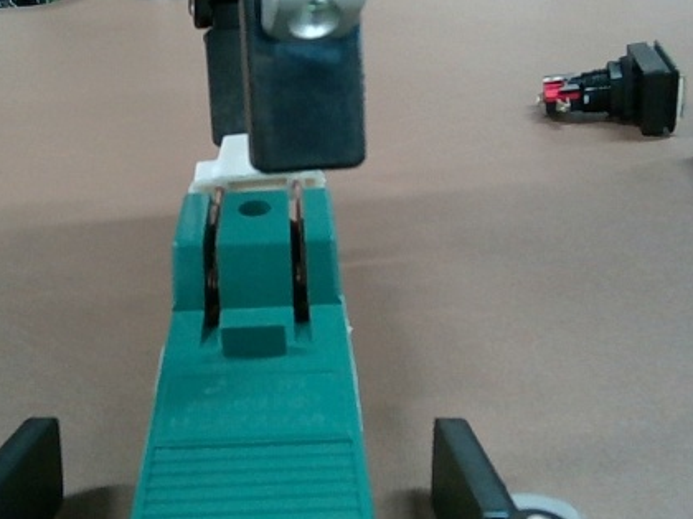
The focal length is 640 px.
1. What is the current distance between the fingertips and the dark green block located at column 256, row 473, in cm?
The gap is 4.8 centimeters.
